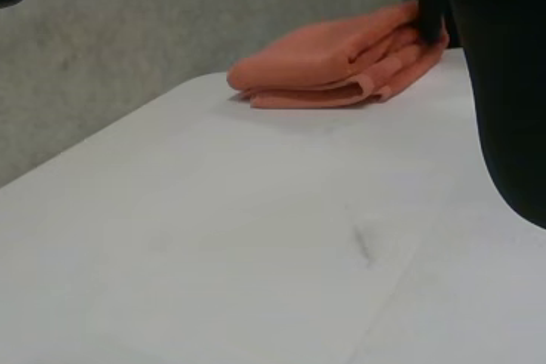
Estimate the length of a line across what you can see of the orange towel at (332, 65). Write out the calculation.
Actual size ≈ 25.9 cm
Opposite edges: (236, 89), (446, 38)
Apparent size = √((446 − 236)² + (89 − 38)²) = 216 px
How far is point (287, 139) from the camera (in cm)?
58.9
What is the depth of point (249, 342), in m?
0.324
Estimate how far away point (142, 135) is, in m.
0.750
